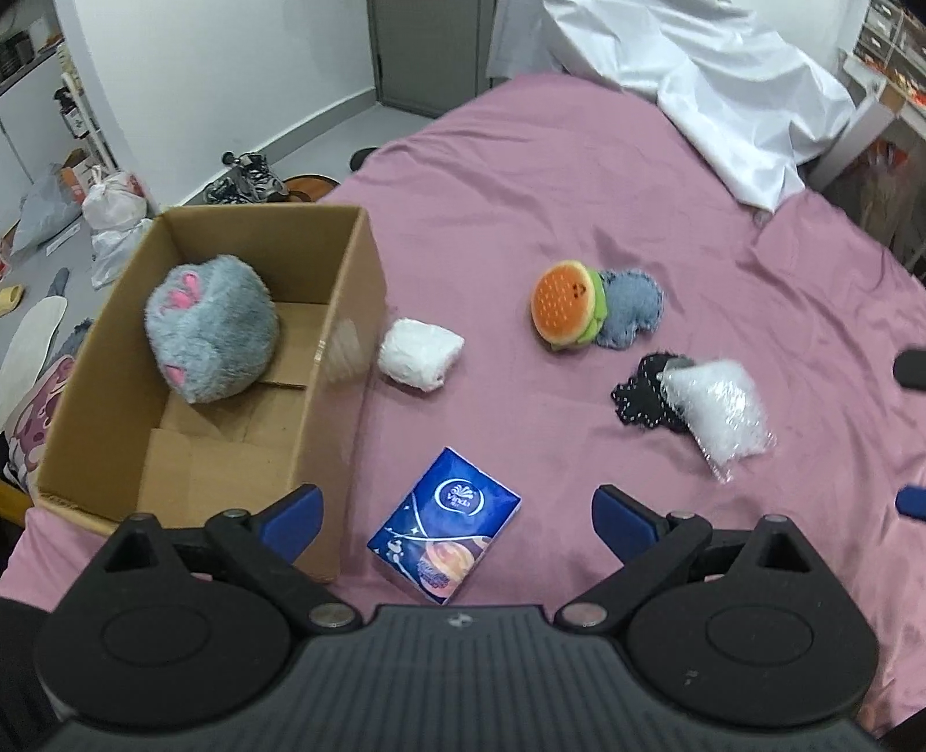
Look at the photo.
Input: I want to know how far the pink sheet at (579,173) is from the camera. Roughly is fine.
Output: 0.37 meters
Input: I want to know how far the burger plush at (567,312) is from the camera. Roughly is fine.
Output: 0.25 meters
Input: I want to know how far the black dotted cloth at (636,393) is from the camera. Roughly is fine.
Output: 0.25 meters
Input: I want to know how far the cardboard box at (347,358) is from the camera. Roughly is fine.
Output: 0.21 meters
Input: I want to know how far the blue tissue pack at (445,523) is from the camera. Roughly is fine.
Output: 0.21 meters
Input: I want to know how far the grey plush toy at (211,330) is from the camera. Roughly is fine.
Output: 0.21 meters
